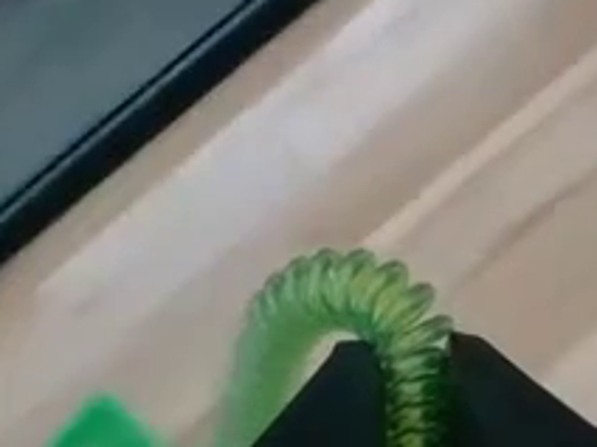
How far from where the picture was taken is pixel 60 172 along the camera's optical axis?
0.466m

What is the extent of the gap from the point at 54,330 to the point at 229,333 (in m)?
0.098

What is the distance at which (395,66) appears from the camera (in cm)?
41.9

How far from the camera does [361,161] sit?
392mm

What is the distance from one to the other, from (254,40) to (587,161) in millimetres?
199

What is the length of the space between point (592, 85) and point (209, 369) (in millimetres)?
189

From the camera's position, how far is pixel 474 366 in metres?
0.091

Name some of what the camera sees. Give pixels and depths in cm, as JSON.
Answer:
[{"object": "green spring keychain", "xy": [415, 442], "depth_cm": 8.9}]

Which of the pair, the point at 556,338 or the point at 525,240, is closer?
the point at 556,338

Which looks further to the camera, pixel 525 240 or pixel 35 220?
pixel 35 220

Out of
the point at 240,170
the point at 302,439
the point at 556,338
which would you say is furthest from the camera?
the point at 240,170

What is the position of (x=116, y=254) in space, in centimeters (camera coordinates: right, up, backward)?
(-8.6, -1.5, -43.1)

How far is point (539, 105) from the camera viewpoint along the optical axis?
365mm

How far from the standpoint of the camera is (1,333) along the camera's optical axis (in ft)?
1.429

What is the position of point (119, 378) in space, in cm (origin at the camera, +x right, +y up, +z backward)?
(-7.5, -6.5, -38.3)

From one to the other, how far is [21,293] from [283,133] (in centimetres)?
15.1

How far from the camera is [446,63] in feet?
1.322

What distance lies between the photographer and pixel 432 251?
0.347m
